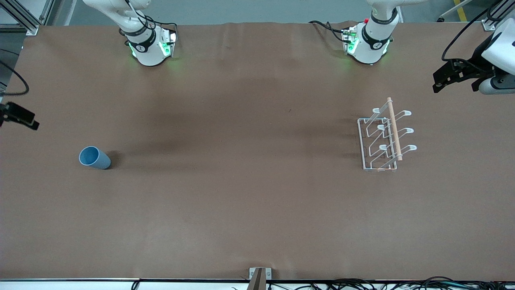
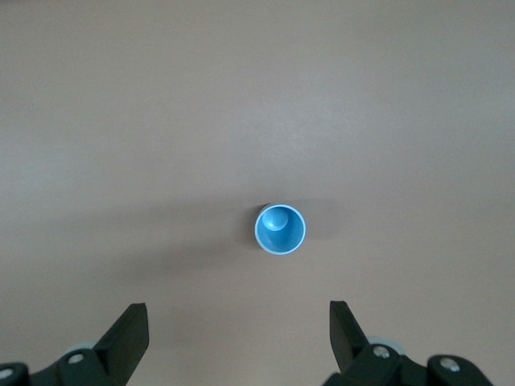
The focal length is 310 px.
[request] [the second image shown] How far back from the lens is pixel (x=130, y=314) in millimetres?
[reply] 134mm
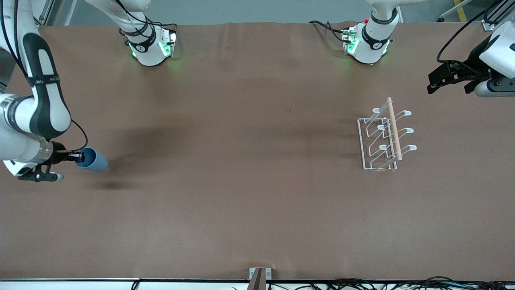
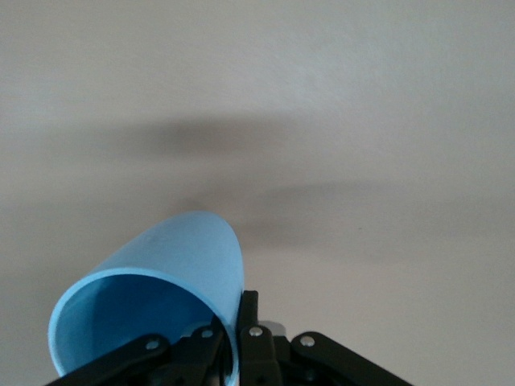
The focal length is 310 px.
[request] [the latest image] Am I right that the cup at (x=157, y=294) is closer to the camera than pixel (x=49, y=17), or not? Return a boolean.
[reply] true
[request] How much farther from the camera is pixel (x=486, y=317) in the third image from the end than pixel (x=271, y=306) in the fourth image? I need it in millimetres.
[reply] 304mm
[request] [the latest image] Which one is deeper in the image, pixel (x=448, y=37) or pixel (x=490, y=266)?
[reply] pixel (x=490, y=266)
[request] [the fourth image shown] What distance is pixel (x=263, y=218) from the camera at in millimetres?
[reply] 288mm
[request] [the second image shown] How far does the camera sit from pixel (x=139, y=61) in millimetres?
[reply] 555mm
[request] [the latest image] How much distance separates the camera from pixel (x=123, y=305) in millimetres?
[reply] 170mm
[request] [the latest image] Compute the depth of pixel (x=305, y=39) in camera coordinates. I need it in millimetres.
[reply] 246mm
